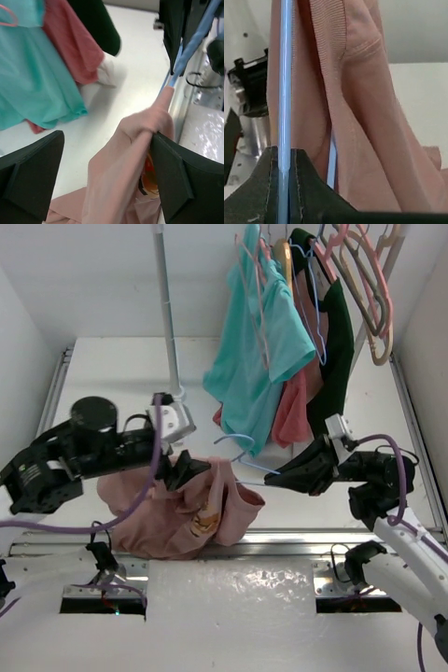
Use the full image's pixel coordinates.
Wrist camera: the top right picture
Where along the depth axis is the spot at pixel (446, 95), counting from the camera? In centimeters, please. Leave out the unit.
73.9
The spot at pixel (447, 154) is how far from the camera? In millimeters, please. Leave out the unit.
620
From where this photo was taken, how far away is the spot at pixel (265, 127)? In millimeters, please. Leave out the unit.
584
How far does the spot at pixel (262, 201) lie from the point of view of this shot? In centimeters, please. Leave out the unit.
9.1
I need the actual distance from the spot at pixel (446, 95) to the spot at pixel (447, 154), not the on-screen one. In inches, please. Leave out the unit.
6.1
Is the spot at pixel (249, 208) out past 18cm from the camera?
no
